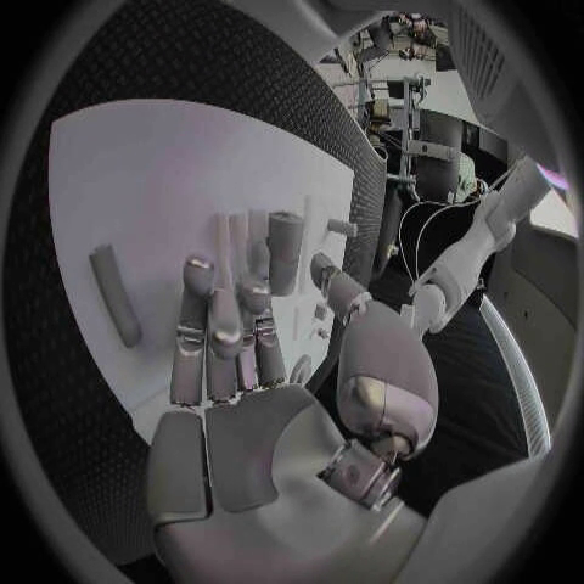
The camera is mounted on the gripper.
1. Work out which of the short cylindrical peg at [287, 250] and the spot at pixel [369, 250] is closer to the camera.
short cylindrical peg at [287, 250]
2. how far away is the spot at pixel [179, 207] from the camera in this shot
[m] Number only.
0.089
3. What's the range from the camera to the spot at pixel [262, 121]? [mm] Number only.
114
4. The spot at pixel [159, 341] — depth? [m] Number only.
0.099
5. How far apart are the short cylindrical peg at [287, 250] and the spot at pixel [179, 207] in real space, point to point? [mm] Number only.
89
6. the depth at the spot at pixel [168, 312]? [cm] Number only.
10.1
